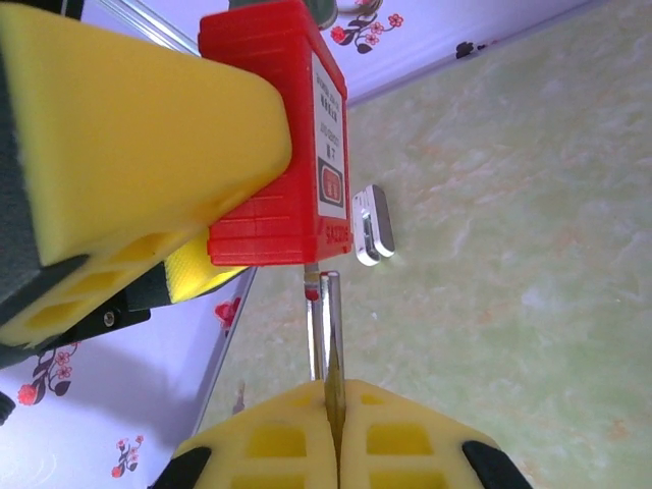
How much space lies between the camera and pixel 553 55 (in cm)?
40.8

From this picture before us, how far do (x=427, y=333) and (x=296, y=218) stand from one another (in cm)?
34.8

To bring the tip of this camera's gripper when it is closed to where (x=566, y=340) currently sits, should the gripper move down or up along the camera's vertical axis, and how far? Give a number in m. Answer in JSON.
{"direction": "down", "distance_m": 0.035}

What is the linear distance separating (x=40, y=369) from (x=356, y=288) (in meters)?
0.495

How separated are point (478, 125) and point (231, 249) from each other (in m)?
0.443

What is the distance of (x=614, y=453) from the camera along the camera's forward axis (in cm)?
24.8

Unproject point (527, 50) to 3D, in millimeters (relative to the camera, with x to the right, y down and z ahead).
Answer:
(221, -218, 438)

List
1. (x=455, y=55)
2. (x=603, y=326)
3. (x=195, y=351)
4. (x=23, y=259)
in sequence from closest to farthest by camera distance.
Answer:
(x=23, y=259)
(x=603, y=326)
(x=455, y=55)
(x=195, y=351)

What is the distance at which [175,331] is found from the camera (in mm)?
712

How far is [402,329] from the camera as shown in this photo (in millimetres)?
412

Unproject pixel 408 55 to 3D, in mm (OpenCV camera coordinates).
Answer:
(115, -276, 574)

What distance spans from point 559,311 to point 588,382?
5.5 cm

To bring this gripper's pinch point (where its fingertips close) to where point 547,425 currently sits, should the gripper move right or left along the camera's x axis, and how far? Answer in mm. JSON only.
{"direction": "right", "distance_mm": 155}

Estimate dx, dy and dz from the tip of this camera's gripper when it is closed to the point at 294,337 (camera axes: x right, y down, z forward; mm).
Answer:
(-48, 90, 449)

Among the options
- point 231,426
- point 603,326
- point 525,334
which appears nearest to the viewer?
point 231,426

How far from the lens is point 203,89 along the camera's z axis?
0.190 ft

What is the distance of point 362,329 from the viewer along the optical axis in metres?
0.454

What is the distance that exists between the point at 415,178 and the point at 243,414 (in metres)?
0.448

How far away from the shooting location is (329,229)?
0.075 metres

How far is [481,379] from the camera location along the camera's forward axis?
33.0 centimetres

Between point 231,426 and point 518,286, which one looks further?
point 518,286

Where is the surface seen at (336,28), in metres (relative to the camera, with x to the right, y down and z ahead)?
(0.011, -0.314, 0.570)

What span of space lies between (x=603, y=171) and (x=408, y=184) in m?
0.215

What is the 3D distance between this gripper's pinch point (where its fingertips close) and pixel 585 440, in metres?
0.257

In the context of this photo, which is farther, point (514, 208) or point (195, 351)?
point (195, 351)

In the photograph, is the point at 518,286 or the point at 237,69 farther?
the point at 518,286

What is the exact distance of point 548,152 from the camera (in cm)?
36.8
